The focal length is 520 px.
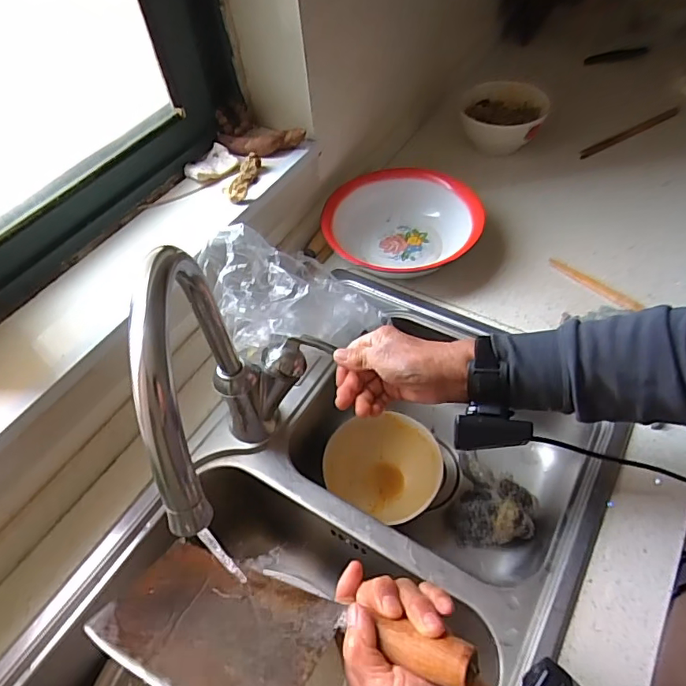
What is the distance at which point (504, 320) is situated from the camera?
68.9cm

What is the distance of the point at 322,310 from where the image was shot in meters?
0.626

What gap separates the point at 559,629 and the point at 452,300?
41.0 centimetres

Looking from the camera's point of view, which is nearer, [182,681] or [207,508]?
[207,508]

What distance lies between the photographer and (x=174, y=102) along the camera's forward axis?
69.2cm

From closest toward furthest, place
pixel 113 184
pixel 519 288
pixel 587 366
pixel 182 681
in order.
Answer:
pixel 182 681, pixel 587 366, pixel 113 184, pixel 519 288

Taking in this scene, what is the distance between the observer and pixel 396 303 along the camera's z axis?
0.728 meters

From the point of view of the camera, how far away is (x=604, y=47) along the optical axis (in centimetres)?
100.2

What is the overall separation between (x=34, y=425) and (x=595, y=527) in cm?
57.8

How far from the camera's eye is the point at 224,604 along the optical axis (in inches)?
17.11

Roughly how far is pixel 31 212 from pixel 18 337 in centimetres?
14.2

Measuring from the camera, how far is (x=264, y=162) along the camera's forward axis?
2.407ft

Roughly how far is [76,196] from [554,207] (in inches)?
26.46

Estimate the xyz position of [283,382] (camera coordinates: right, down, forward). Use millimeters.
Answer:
(-66, 44, 570)

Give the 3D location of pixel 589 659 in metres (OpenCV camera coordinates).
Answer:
(0.218, 0.280, 0.455)

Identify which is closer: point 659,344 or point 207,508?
point 207,508

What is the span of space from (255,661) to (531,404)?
306 mm

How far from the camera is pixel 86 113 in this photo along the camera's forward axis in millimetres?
704

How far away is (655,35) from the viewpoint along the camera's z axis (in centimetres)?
97.4

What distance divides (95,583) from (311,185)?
0.597m

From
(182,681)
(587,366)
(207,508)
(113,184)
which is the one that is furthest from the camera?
(113,184)

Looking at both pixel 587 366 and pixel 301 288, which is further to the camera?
pixel 301 288

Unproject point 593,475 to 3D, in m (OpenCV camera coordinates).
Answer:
(0.264, 0.140, 0.544)
